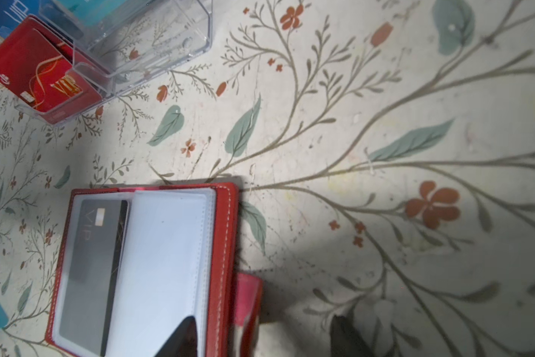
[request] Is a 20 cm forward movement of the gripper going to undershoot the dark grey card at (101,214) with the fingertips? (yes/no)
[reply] no
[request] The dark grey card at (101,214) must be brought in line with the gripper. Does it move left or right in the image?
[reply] right
